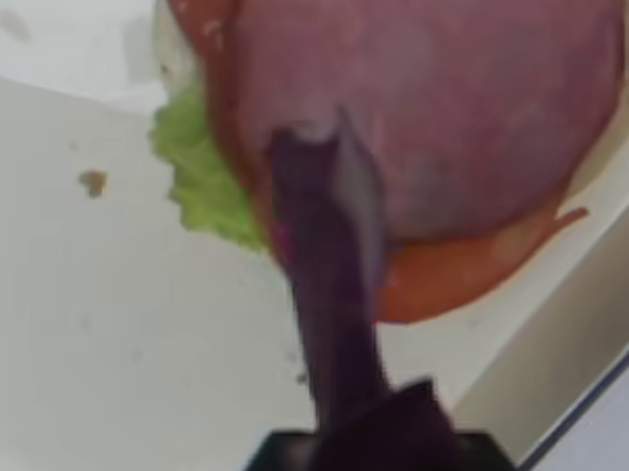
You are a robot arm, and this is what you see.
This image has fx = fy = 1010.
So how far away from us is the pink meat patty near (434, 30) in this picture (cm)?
15.6
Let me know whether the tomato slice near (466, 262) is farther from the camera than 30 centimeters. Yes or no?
No
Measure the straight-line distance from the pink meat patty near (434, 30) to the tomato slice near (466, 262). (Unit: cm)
4.4
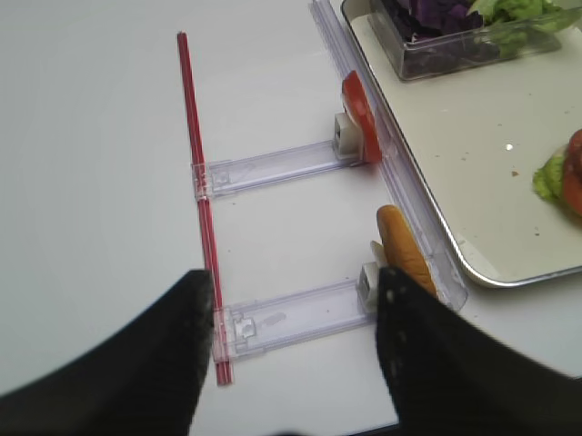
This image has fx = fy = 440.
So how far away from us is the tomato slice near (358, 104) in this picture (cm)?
36.5
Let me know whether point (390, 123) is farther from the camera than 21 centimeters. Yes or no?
Yes
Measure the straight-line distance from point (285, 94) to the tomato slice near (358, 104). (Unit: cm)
11.9
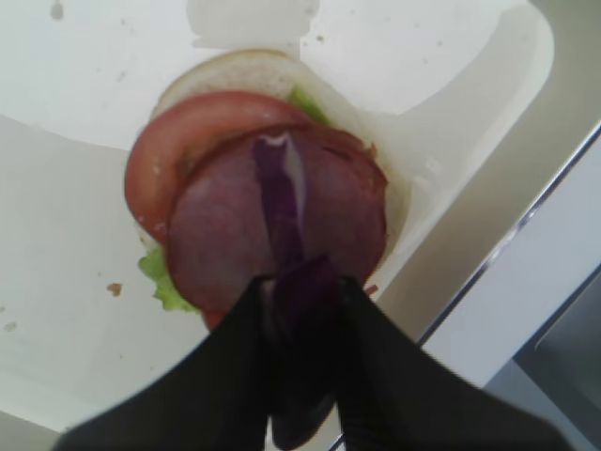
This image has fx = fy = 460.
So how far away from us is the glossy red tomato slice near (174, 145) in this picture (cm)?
12.7
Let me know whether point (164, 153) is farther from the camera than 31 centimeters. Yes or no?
No
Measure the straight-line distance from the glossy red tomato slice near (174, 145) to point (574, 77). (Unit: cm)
12.4
